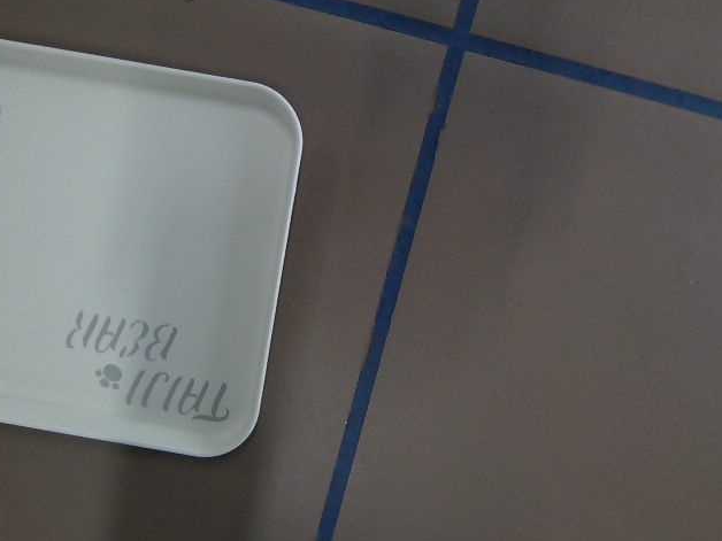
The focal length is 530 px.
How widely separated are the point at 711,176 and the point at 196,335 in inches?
12.97

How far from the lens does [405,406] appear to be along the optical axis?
1.089ft

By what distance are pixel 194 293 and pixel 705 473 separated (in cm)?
34.1

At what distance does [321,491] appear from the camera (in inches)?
13.19

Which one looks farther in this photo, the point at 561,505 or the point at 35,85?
the point at 561,505

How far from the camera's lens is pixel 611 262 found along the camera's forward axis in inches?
12.85

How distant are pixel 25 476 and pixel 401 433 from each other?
9.36 inches

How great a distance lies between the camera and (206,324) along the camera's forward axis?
326mm

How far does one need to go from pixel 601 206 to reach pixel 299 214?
0.184 m

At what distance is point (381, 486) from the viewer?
1.100ft

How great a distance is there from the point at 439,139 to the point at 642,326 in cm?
17.1

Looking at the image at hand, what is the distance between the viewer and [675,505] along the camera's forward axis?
0.338m

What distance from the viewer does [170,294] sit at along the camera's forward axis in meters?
0.324

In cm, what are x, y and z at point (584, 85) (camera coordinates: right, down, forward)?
(13.4, -11.1, 31.8)

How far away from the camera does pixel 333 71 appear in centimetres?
31.6

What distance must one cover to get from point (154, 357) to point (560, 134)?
0.282m

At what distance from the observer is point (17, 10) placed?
31.2cm

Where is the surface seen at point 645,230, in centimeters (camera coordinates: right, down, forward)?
(17.4, -2.5, 32.5)

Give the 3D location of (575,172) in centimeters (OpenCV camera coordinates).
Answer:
(13.0, -5.9, 32.2)
